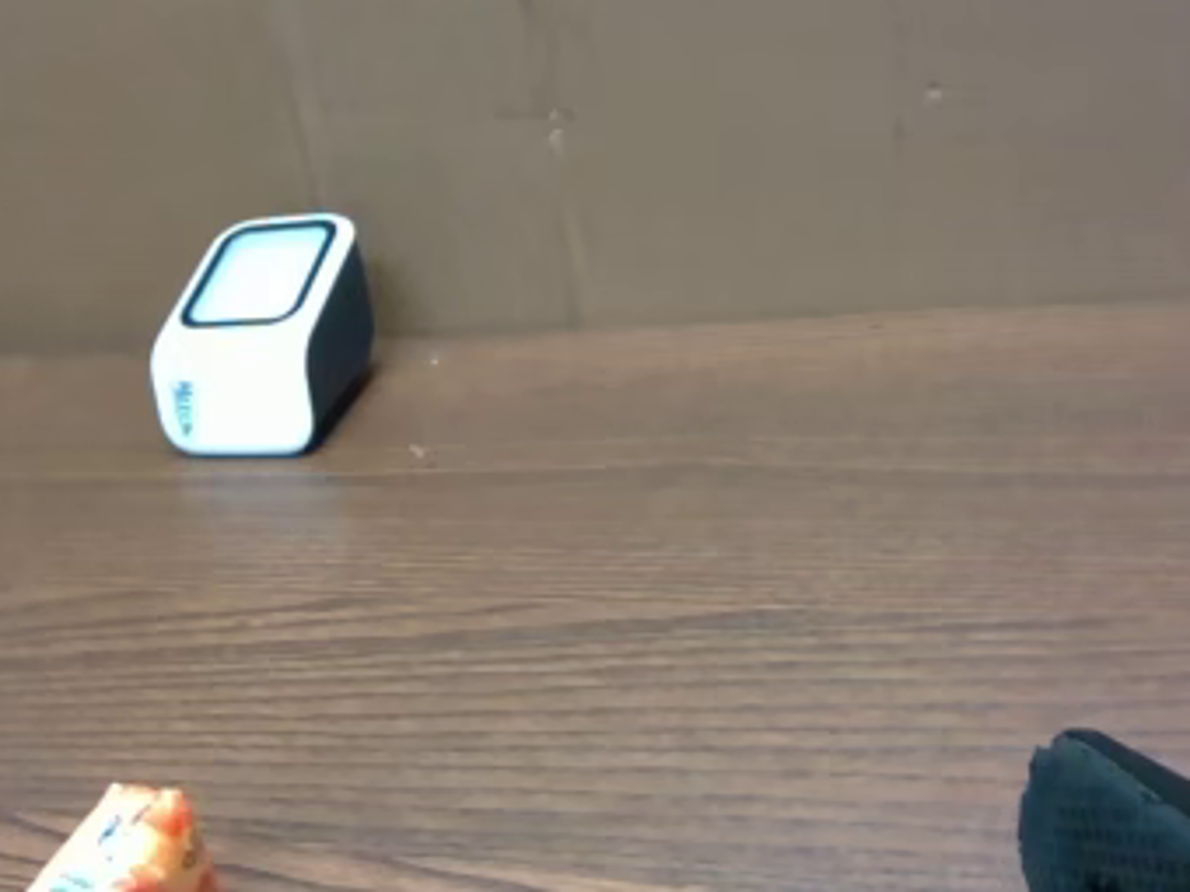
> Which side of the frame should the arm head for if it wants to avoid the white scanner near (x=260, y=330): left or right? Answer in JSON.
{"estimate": "right"}
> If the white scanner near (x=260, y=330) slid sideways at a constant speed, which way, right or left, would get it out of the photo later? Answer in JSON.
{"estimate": "right"}
